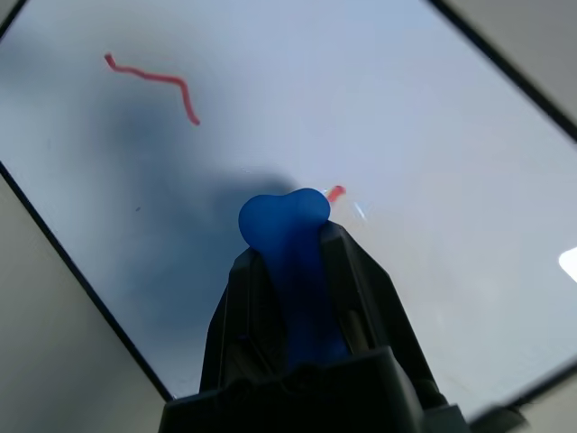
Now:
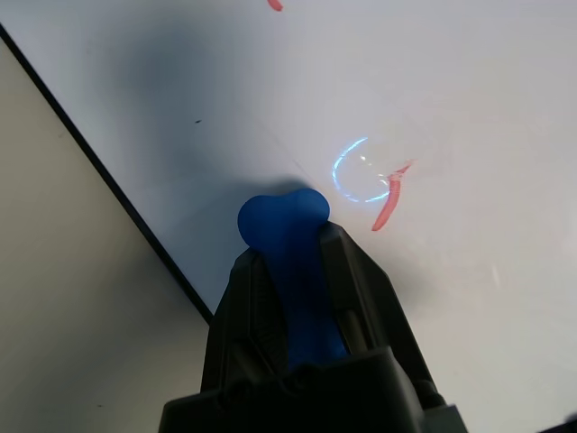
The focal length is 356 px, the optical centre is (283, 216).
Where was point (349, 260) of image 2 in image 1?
on the gripper
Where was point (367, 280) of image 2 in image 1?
on the gripper
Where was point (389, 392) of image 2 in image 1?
on the gripper
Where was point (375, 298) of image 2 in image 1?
on the gripper
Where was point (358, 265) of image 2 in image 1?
on the gripper
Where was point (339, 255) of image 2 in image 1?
on the gripper
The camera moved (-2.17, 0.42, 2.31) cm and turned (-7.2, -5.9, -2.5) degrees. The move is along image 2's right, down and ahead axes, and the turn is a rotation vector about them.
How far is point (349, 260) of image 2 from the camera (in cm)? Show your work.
In image 1: it moves with the camera, so can't triangulate
Depth by eye ~ 10.0 cm
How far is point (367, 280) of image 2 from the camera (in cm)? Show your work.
In image 1: it moves with the camera, so can't triangulate
Depth by eye ~ 9.8 cm
